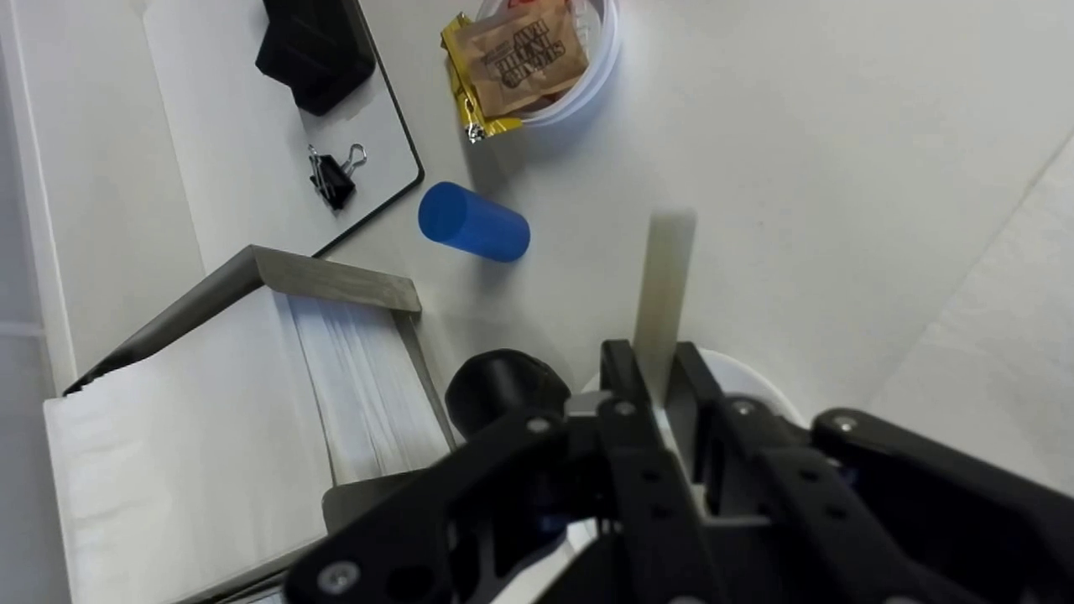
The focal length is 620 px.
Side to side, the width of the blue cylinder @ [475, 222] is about 2.9 cm.
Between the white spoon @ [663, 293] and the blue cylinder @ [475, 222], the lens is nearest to the white spoon.
